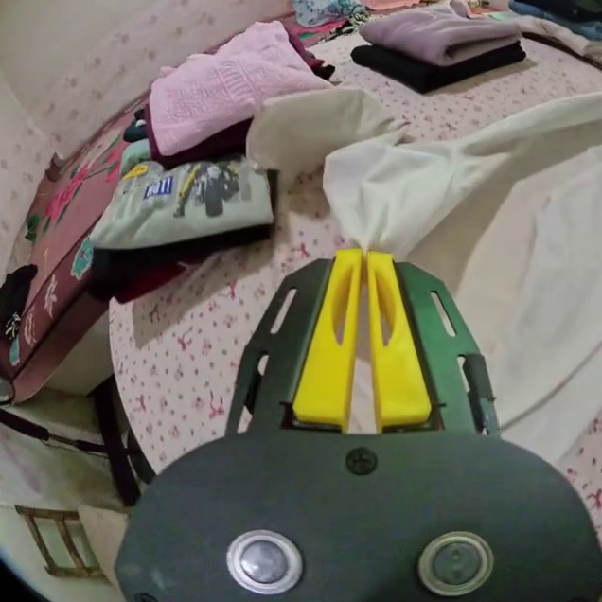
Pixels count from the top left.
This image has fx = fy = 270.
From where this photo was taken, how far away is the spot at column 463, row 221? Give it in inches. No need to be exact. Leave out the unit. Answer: 10
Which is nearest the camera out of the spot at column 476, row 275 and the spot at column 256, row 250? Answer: spot at column 476, row 275
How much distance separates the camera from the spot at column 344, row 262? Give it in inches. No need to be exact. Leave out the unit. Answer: 4
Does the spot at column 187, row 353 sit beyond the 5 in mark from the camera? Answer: Yes
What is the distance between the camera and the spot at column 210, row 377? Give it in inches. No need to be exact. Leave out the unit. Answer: 12
